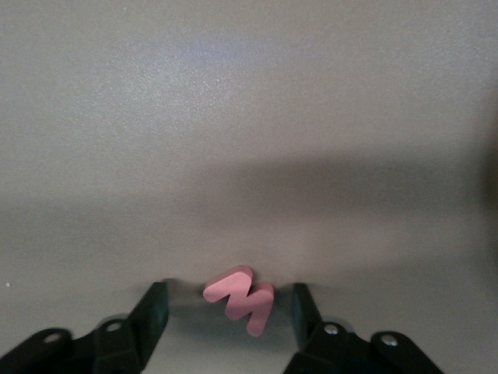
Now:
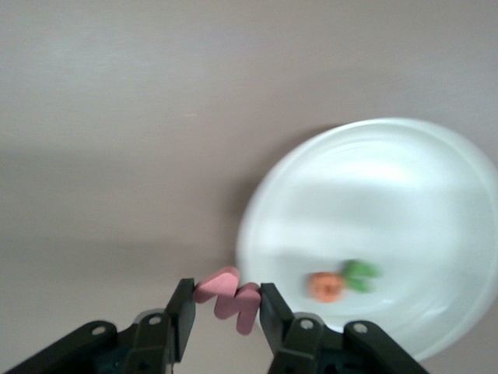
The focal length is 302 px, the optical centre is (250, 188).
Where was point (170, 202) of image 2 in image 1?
[383, 157]
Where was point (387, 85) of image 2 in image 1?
out of view
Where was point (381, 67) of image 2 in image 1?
out of view
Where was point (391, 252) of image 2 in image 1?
out of view
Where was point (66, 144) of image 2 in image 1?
[198, 101]
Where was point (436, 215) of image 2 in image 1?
out of view
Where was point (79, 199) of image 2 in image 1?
[233, 187]
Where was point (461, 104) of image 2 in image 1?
out of view
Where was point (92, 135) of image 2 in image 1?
[237, 74]
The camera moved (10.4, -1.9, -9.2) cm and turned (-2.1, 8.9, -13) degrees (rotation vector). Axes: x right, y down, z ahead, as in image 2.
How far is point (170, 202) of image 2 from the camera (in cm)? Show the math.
In image 1: (383, 157)
Lens distortion: small
Corrected for the turn = (383, 157) rotated by (2.1, -8.9, 13) degrees = (335, 172)
Shift in x = 335 − 170 = 165 px
Pixels from centre = 335 − 250 = 85 px
Depth = (focal length × move right − pixels from centre × move ahead) ÷ shift = (302 × 10.4 − 85 × (-9.2)) ÷ 165 = (3140.8 − (-782)) ÷ 165 = 3922.8 ÷ 165 = 23.8 cm
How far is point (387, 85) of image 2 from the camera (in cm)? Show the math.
In image 1: out of view, so can't triangulate
Estimated depth ≈ 22.4 cm
